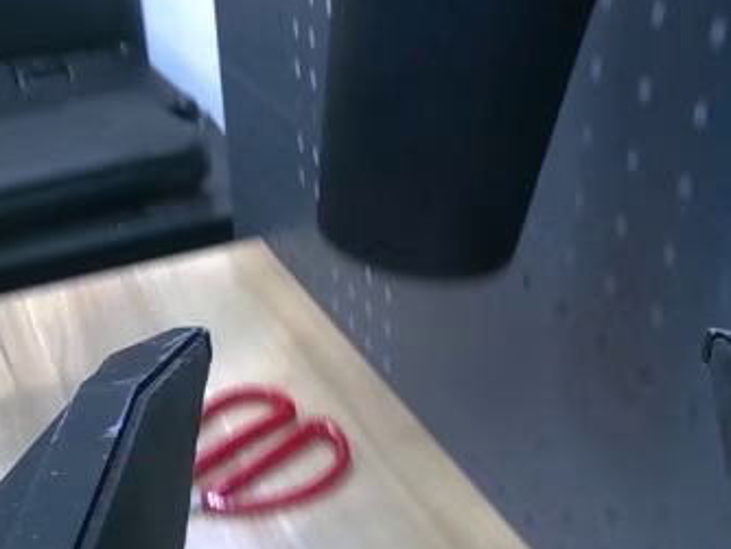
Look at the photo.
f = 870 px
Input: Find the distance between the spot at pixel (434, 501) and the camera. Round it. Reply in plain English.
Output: The range from the camera to the spot at pixel (434, 501) is 0.44 m.
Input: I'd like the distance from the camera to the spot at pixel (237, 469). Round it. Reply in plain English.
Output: The image puts the spot at pixel (237, 469) at a depth of 0.46 m.
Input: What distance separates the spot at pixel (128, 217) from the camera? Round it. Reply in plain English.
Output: The camera is separated from the spot at pixel (128, 217) by 0.96 m.
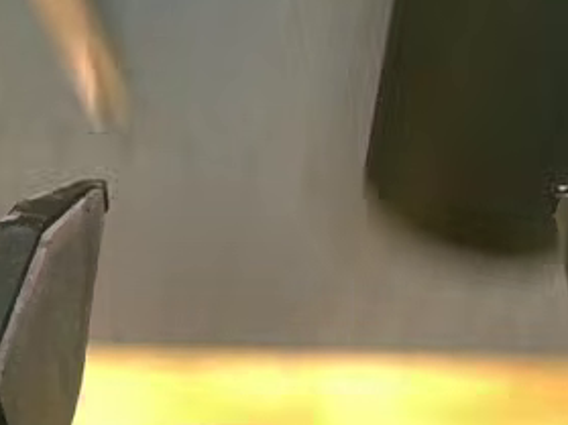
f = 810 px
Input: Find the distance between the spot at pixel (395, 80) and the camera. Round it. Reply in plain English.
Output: The range from the camera to the spot at pixel (395, 80) is 0.19 m.
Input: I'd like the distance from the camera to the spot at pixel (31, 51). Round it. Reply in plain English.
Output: The image puts the spot at pixel (31, 51) at a depth of 0.26 m.
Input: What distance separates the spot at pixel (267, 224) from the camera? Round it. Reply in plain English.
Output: The camera is separated from the spot at pixel (267, 224) by 0.34 m.
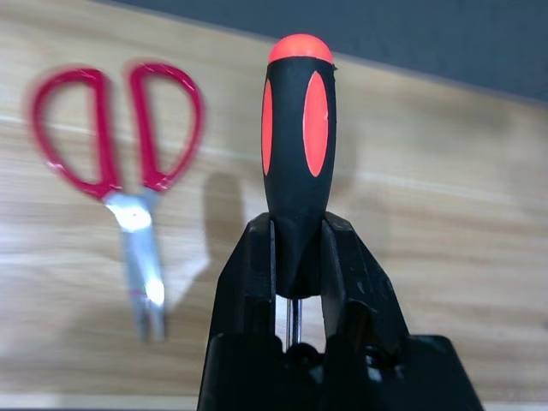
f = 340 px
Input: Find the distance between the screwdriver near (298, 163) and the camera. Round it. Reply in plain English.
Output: The range from the camera to the screwdriver near (298, 163) is 0.11 m.
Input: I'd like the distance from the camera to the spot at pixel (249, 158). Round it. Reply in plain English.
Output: The image puts the spot at pixel (249, 158) at a depth of 0.22 m.
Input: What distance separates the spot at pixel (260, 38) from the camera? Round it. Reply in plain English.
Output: The camera is separated from the spot at pixel (260, 38) by 0.25 m.
